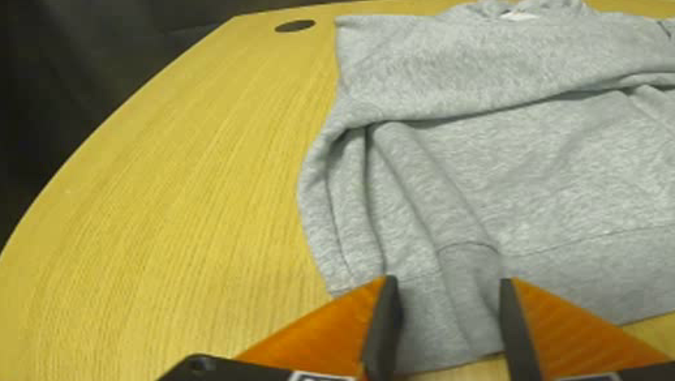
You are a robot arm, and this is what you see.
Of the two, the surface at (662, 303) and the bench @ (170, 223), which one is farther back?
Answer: The bench @ (170, 223), I'd say.
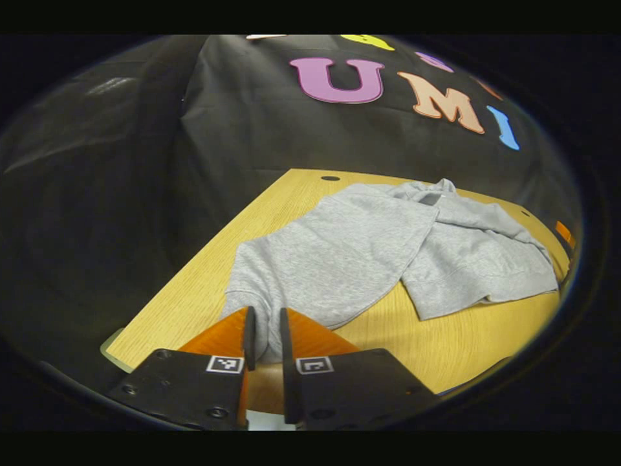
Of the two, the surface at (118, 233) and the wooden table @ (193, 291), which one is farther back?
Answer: The surface at (118, 233), I'd say.
